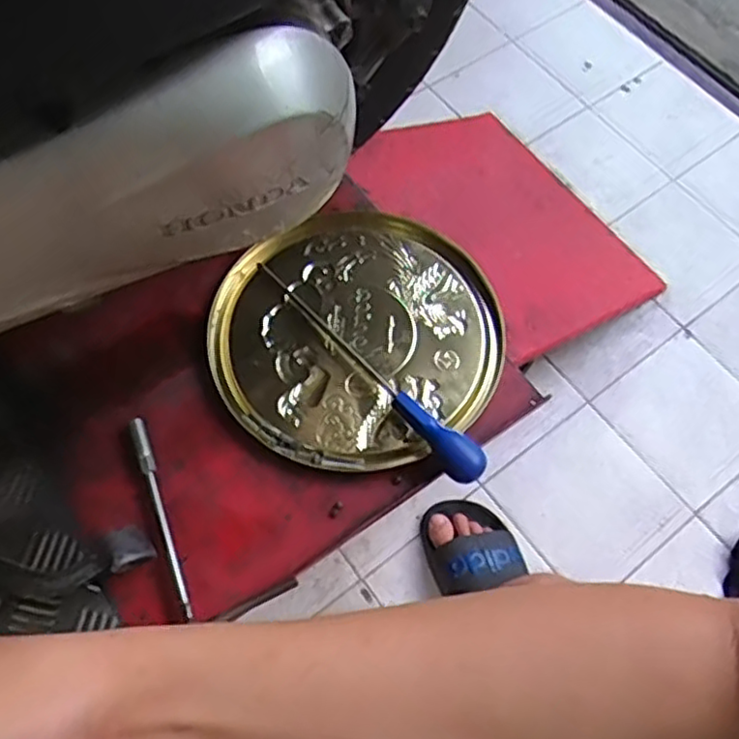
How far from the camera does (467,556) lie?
0.819 meters

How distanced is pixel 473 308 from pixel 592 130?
683mm

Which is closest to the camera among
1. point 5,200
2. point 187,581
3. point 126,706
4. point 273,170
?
point 126,706

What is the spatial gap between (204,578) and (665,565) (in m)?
0.600

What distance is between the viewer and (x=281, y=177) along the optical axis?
37.7cm

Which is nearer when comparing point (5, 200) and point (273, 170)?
point (5, 200)

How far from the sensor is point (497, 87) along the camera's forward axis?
1197mm

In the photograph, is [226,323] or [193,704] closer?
[193,704]

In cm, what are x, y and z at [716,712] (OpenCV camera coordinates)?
(13.0, 12.9, 25.9)

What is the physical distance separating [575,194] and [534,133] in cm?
19.0

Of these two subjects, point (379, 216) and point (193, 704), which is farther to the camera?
point (379, 216)

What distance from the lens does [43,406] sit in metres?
0.607

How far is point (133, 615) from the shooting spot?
1.752ft

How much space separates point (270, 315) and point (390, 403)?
0.144m

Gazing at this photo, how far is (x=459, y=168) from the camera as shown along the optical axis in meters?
1.078

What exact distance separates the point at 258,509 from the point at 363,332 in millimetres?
187

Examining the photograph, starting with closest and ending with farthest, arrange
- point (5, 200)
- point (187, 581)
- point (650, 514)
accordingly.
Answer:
point (5, 200) < point (187, 581) < point (650, 514)

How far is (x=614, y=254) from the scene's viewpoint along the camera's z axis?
1078 mm

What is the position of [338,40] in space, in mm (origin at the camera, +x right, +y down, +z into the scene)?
(-18, -186, 389)

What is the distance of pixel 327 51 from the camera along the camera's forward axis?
1.232 ft

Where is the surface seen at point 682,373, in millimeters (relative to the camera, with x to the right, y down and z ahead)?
(450, 6, 995)

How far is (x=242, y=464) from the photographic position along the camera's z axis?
0.579 metres

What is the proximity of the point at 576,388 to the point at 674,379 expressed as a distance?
0.142m
